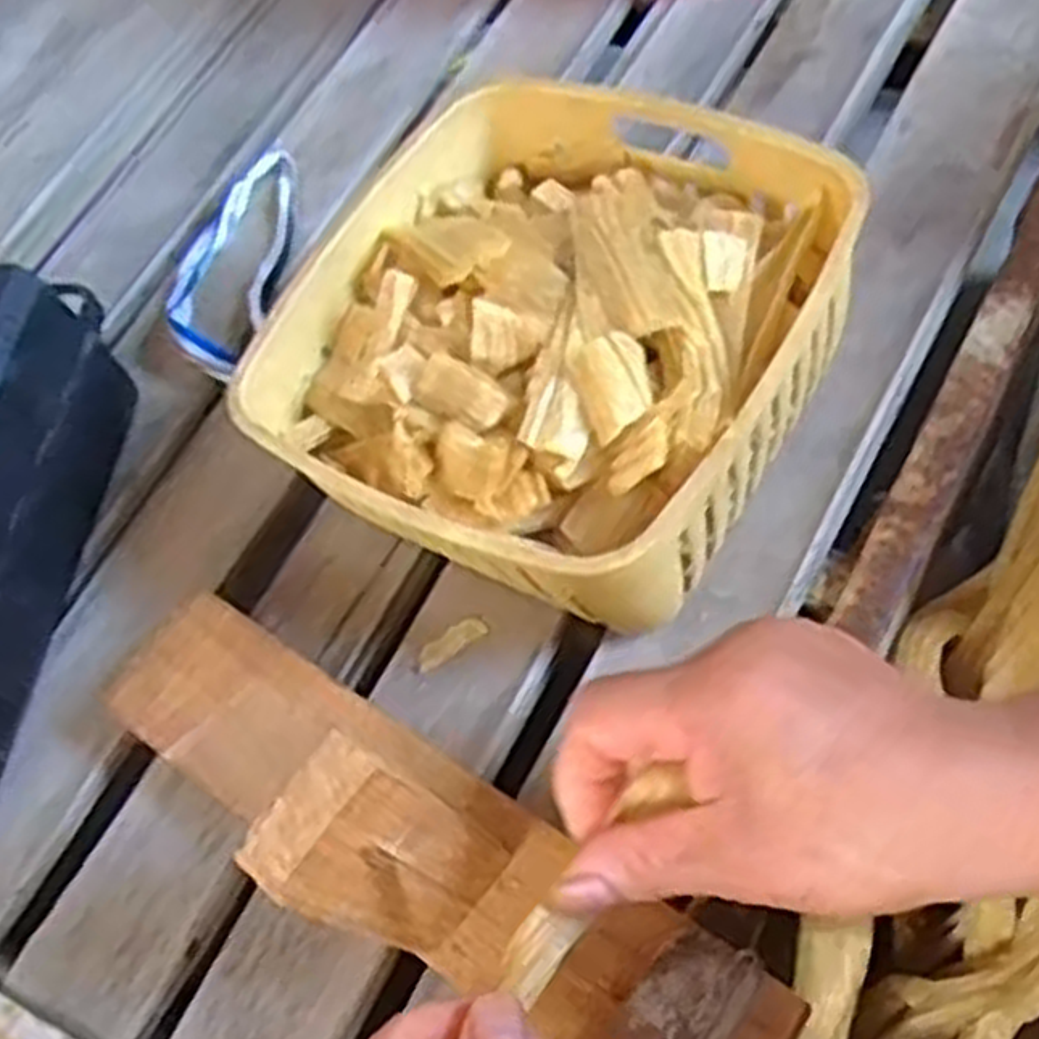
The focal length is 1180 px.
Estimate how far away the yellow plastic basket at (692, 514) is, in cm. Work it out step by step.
Edge pixels: (710, 108), (456, 566)
Actual span ≈ 19.1 cm
Span in the image = √((710 - 456)² + (566 - 108)²) = 524 px
Distance = focal length × actual span / span in the image = 1180 × 19.1 / 524 = 43.0 cm
